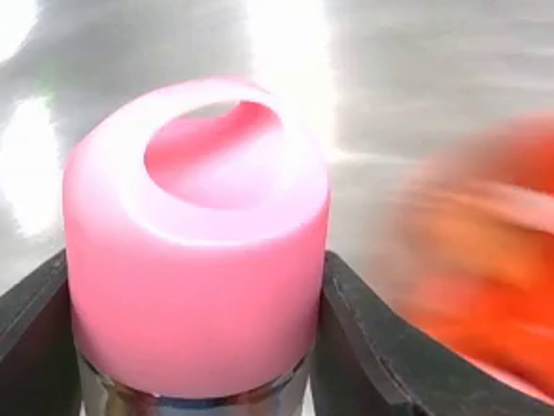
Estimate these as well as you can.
what is distance of the surface at (x=133, y=48) to the camera
[a] 78.8 cm
[b] 170.8 cm
[c] 36.4 cm
c
what is distance of the pink tube-like case located at (x=197, y=220) to the camera
[a] 18.2 cm
[b] 5.9 cm
[c] 3.4 cm
[d] 10.4 cm
d
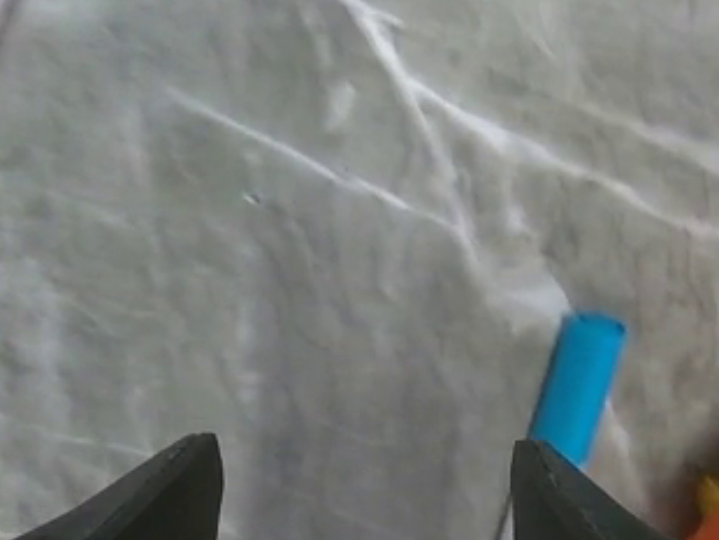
what is distance of the surface at (x=93, y=402) to the camera
[a] 10.6 cm
[b] 18.9 cm
b
what is distance of the surface at (x=202, y=351) to the camera
[a] 18.5 cm
[b] 3.7 cm
[c] 6.4 cm
[d] 10.9 cm
a
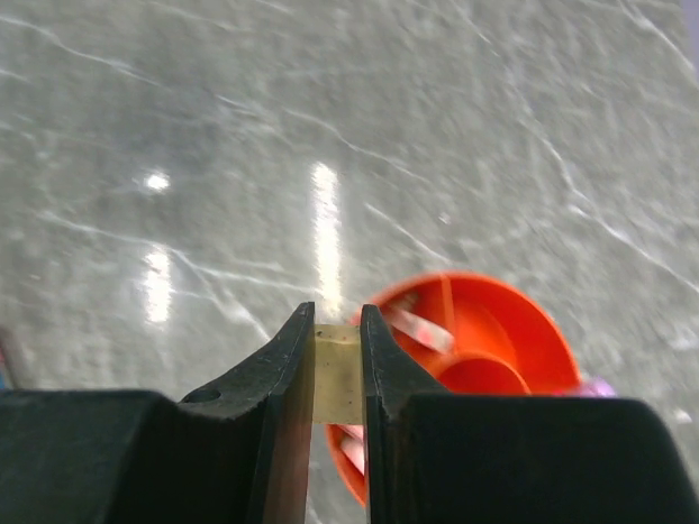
what is distance of the small beige eraser located at (x=337, y=380) to the camera
[a] 14.1 cm
[b] 22.9 cm
a
what is distance of the surface at (x=189, y=301) to the camera
[a] 32.9 cm
[b] 19.2 cm
a
